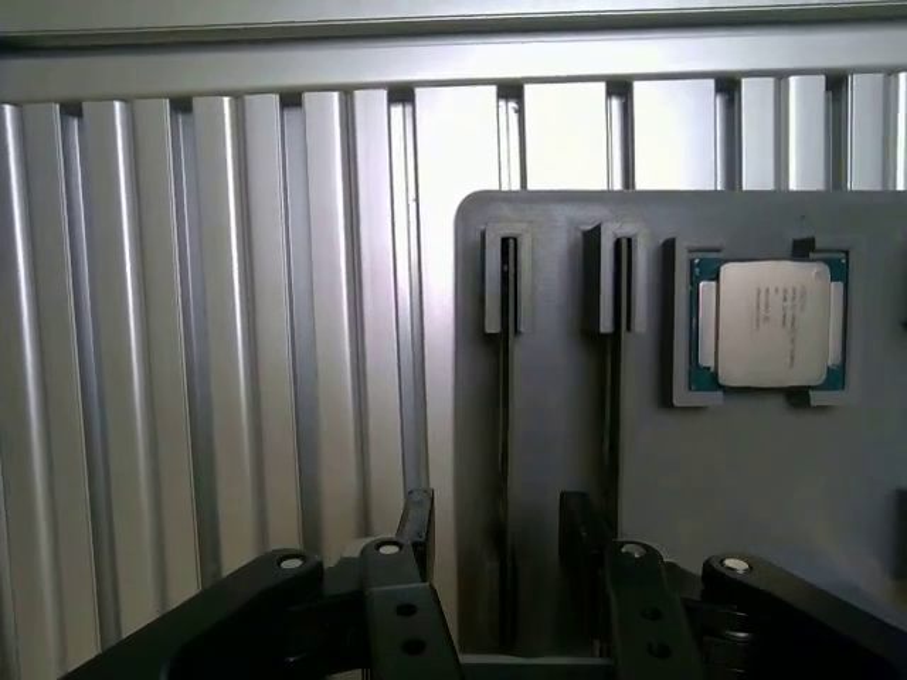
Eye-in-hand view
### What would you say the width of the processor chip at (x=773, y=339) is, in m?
0.038

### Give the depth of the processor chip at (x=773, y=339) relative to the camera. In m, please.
0.185

